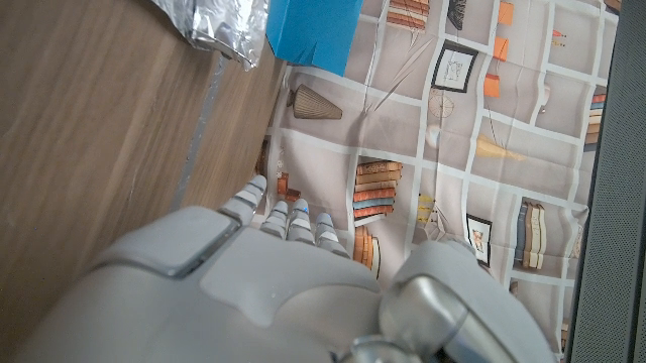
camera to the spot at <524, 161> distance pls Roughly 59 cm.
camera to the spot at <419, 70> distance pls Roughly 57 cm.
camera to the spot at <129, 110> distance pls Roughly 16 cm.
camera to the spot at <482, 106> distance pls Roughly 57 cm.
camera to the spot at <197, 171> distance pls Roughly 27 cm.
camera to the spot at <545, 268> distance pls Roughly 58 cm.
